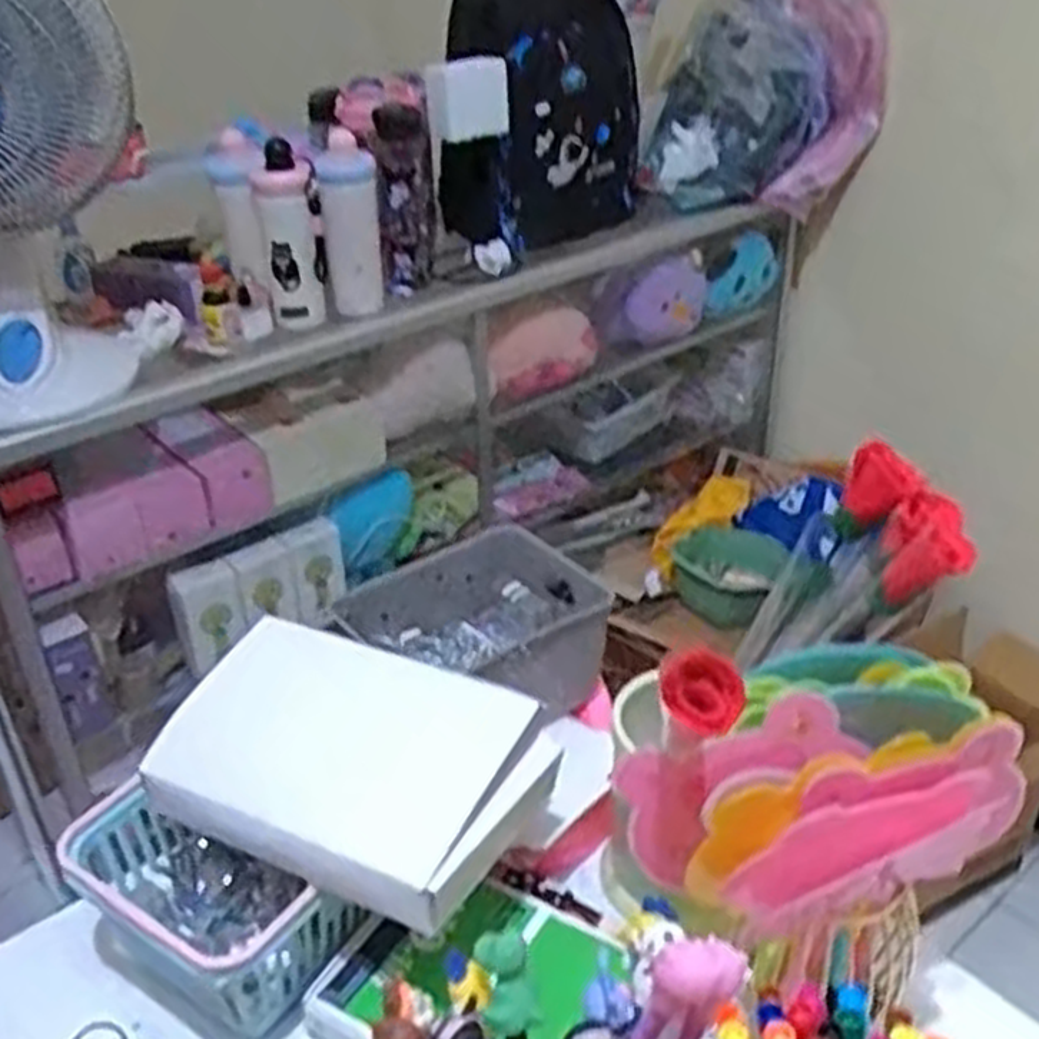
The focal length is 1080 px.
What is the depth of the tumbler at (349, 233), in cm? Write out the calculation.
Edge pixels: (340, 127), (359, 317)
True span ≈ 25.4 cm
Apparent span = √((359 − 340)² + (317 − 127)²) = 191 px
Distance from the camera = focal length × true span ÷ apparent span = 1080 × 25.4 ÷ 191 = 143.6 cm
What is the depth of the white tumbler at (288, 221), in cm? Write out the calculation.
Edge pixels: (275, 136), (301, 330)
True span ≈ 25.3 cm
Apparent span = √((301 − 275)² + (330 − 136)²) = 196 px
Distance from the camera = focal length × true span ÷ apparent span = 1080 × 25.3 ÷ 196 = 139.4 cm
